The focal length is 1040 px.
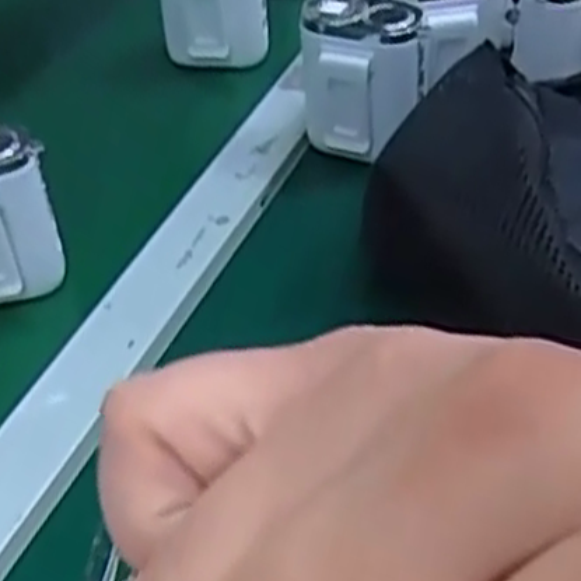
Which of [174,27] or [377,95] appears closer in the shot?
[377,95]

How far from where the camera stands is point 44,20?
3.475 feet

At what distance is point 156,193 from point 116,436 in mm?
646

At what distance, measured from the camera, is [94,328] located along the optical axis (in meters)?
0.511

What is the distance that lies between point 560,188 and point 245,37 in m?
0.311

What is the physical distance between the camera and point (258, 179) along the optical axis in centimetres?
58.7

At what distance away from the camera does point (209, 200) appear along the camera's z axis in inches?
22.70

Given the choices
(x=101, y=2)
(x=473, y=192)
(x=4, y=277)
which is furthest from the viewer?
(x=101, y=2)

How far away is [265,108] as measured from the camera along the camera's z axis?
66.5 centimetres

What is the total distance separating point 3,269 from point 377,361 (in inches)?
16.04

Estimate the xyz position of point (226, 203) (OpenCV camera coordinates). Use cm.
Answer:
(-3.5, -4.7, 56.9)

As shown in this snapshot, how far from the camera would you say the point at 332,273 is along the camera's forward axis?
1.867 ft

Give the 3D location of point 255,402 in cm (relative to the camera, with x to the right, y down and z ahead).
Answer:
(-0.5, 1.6, 14.6)

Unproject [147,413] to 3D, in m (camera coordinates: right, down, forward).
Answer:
(-0.020, 0.017, 0.142)

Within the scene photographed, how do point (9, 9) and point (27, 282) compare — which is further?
point (9, 9)

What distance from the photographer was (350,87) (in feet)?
1.852

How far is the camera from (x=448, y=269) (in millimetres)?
430

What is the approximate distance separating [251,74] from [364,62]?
0.168 metres

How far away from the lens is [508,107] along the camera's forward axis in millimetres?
483

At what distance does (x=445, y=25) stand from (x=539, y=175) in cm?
17.5

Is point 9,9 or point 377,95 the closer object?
point 377,95

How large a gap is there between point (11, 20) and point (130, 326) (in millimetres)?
628

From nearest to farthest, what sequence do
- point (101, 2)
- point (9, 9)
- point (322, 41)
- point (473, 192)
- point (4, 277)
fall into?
point (473, 192)
point (4, 277)
point (322, 41)
point (9, 9)
point (101, 2)
